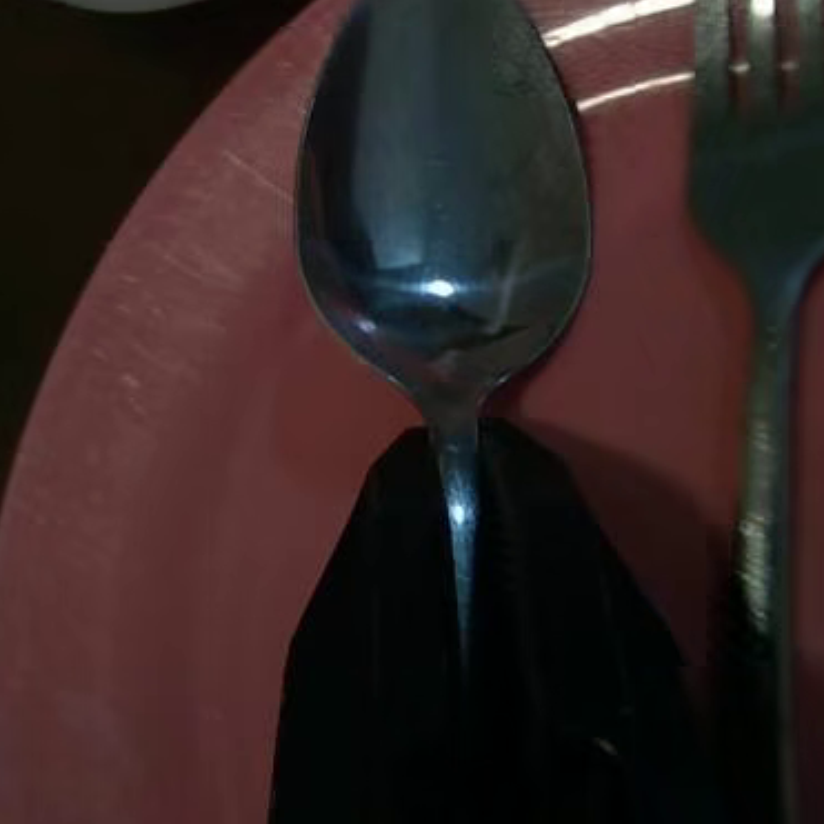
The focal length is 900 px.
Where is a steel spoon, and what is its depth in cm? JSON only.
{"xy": [440, 192], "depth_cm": 11.0}
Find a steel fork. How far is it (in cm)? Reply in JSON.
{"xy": [791, 123], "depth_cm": 9.5}
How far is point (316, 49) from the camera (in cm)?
13.2
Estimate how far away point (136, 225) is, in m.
0.14
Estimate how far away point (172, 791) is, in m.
0.12
